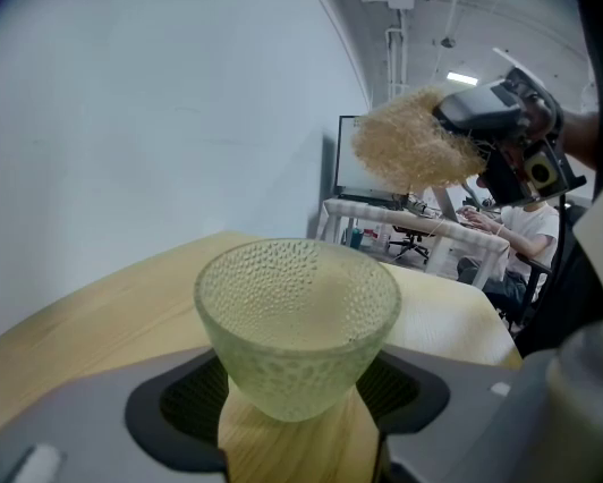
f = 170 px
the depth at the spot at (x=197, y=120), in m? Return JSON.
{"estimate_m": 0.310}
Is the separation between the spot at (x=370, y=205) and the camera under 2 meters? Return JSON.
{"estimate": true}
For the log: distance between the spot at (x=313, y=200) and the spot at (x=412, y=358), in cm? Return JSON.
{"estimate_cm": 94.0}
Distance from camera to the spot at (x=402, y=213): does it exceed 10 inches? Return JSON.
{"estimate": true}
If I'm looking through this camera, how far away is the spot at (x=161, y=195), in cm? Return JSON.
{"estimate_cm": 28.2}
